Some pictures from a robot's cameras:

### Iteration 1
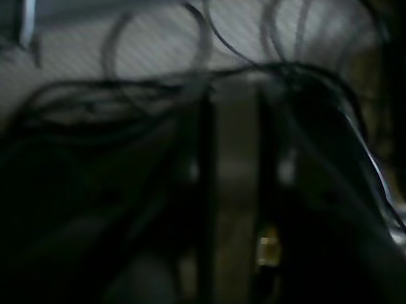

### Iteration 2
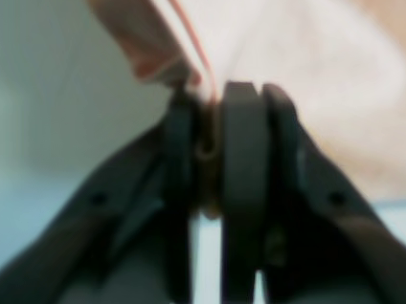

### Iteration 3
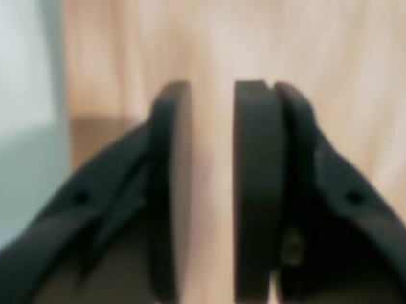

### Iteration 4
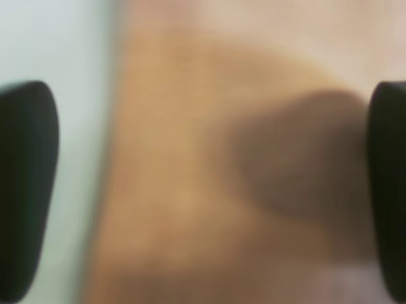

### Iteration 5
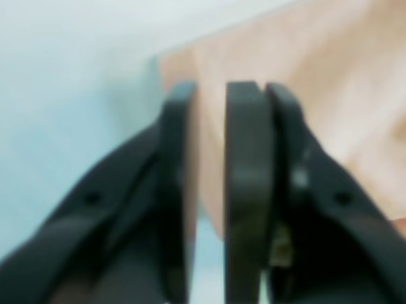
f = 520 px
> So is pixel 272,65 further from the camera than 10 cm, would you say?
Yes
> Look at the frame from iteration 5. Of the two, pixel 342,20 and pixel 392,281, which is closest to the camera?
Pixel 392,281
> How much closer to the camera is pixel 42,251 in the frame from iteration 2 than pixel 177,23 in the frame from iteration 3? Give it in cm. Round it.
8 cm
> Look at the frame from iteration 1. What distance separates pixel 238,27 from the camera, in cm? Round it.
66 cm
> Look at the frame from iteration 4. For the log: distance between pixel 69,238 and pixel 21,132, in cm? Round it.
4 cm
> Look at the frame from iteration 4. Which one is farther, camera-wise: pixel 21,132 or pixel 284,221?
Pixel 284,221
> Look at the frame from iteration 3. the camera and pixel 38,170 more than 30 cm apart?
No
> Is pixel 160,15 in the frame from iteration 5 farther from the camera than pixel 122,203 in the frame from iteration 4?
Yes
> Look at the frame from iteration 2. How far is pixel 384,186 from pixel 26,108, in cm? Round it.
11 cm
